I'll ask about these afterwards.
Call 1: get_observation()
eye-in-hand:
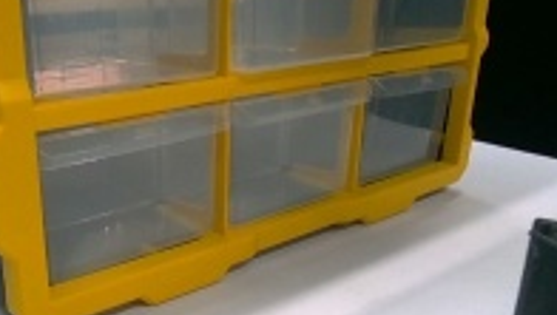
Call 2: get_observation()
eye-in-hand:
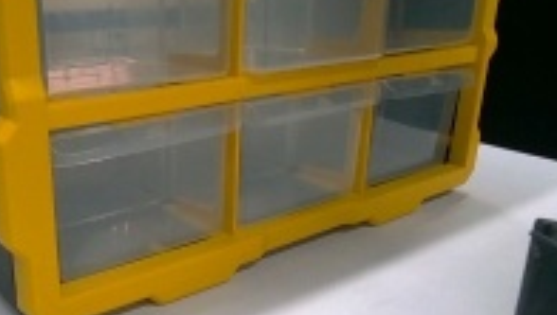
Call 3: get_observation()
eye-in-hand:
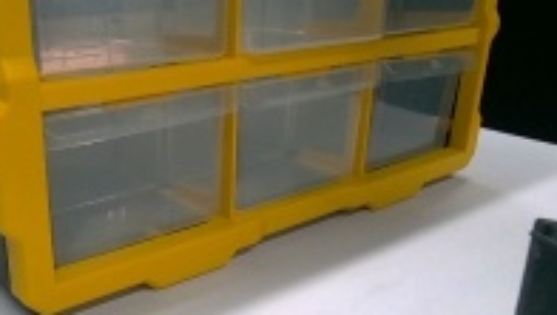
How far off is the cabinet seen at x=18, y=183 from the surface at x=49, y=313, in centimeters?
7.1 cm
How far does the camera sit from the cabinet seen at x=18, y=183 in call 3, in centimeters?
25.6 cm
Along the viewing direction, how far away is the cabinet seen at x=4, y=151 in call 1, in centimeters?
25.1 cm
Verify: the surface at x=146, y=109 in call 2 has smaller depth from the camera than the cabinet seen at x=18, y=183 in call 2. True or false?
false
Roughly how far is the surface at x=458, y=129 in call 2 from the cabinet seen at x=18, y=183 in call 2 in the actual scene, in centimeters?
38.0 cm
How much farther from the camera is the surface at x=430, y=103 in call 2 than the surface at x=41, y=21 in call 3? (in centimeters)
24.3 cm
